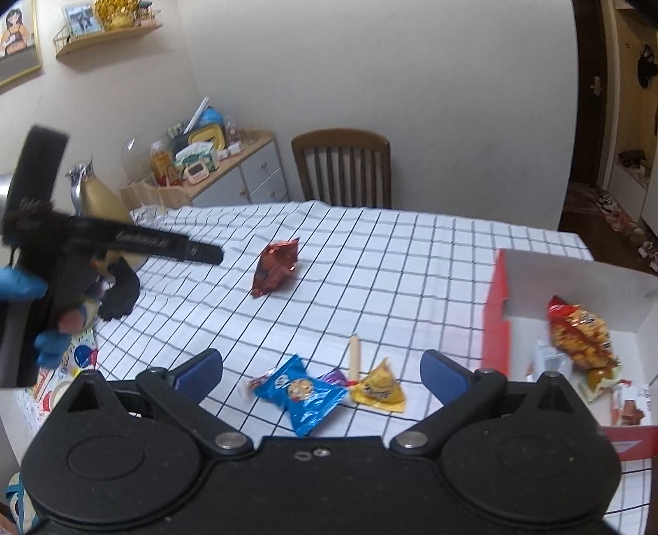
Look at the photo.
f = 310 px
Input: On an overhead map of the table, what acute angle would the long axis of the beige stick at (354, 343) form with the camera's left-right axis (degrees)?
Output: 85
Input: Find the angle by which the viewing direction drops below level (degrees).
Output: 38
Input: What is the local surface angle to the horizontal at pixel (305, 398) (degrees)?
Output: 12
